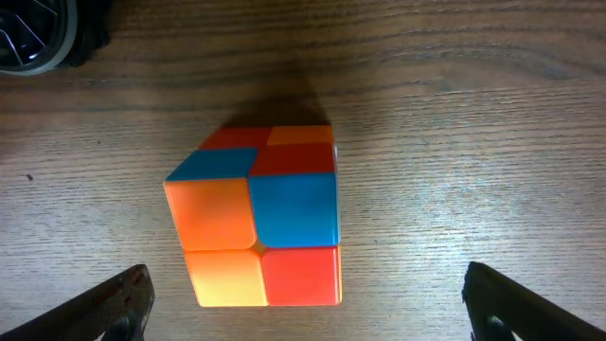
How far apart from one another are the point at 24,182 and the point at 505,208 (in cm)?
22.9

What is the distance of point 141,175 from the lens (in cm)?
14.3

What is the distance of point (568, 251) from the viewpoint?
0.148 m

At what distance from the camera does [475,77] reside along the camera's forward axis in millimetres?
119

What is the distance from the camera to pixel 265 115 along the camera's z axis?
0.424 feet

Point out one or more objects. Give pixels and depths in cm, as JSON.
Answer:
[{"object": "coloured cube", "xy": [256, 218], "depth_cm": 9.1}]

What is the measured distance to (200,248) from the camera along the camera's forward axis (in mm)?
96

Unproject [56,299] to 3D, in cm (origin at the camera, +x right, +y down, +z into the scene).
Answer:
(-14.3, 7.7, 17.9)

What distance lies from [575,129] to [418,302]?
0.109 metres

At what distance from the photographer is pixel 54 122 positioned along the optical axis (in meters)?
0.135

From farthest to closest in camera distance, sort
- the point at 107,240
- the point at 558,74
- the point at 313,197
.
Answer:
the point at 107,240 > the point at 558,74 > the point at 313,197

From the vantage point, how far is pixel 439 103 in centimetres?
12.4

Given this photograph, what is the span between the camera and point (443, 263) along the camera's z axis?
15.4cm

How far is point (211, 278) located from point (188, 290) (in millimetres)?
83

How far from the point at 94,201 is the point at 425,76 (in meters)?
0.162

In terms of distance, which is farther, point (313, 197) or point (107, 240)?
point (107, 240)

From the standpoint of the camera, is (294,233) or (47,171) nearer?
(294,233)

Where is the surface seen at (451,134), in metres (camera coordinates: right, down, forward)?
(0.063, -0.015, 0.128)
